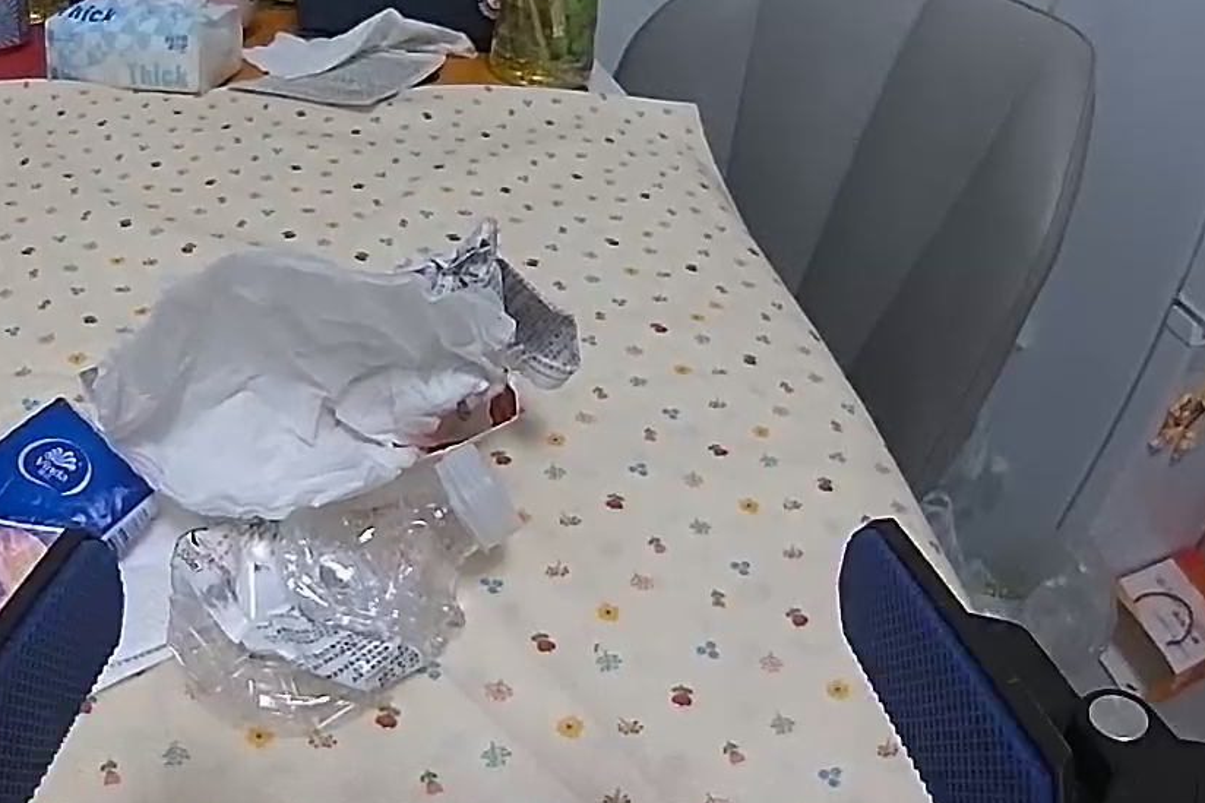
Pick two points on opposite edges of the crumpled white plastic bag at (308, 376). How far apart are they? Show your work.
Real size ≈ 8.1 cm
Edges: (222, 256), (385, 483)
Apparent size = √((385 - 222)² + (483 - 256)²) = 279 px
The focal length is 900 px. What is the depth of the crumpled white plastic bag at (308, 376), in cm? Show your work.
Distance = focal length · real size / apparent size = 900 · 8.1 / 279 = 26.1 cm
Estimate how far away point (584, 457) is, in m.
0.343
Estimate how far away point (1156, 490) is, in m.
0.993
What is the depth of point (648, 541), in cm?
30.6
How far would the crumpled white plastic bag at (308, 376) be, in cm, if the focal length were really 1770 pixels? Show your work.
Distance = focal length · real size / apparent size = 1770 · 8.1 / 279 = 51.4 cm
